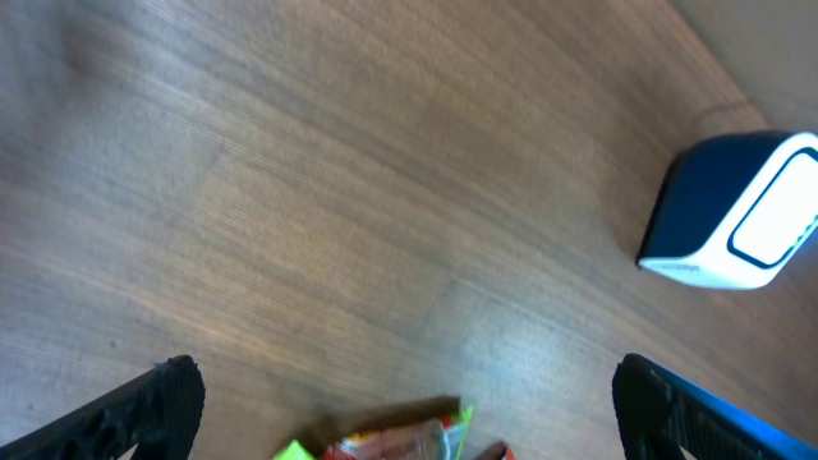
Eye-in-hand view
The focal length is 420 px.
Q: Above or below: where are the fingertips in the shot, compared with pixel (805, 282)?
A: below
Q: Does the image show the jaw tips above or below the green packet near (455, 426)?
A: above
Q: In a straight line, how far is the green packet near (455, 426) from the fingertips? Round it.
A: ~0.21 metres
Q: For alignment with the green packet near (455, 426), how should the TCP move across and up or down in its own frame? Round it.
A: 0.03 metres to the right / 0.17 metres down
